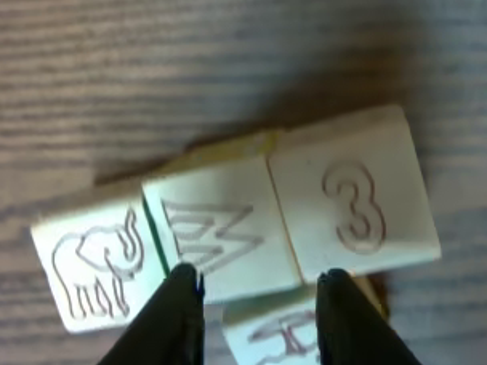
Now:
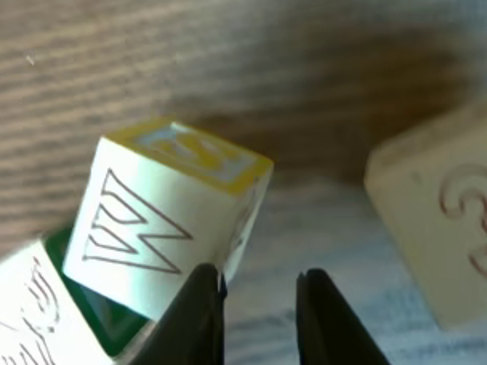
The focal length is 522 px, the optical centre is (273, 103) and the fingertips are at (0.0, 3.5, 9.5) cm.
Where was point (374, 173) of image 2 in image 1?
[279, 151]
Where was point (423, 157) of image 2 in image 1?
[317, 146]
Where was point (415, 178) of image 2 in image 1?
[308, 161]
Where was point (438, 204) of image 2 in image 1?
[321, 184]
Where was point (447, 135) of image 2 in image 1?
[343, 131]
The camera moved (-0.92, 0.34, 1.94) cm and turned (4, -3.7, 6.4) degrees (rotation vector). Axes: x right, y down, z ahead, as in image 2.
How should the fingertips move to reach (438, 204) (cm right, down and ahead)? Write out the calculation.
In image 1: (321, 184)
Lens distortion: small
Corrected for the turn = (321, 184) rotated by (-4, 3.7, -6.4) degrees = (367, 215)
Shift in x = 367 − 438 = -71 px
Pixels from centre = 367 − 273 = 94 px
Depth = (focal length × move right − pixels from centre × move ahead) ÷ shift = (522 × (-0.92) − 94 × 1.94) ÷ (-71) = (-480.24 − 182.36) ÷ (-71) = -662.6 ÷ (-71) = 9.3 cm
Right of the camera = (x − centre x) × depth ÷ focal length = (438 − 273) × 9.3 ÷ 522 = 2.9 cm
Down from the camera = (y − centre y) × depth ÷ focal length = (204 − 103) × 9.3 ÷ 522 = 1.8 cm
From the fingertips = (right, down, depth) − fingertips = (2.9, 1.8, 9.3) − (0.0, 3.5, 9.5) = (2.9, -1.7, -0.2) cm
Between the fingers? maybe
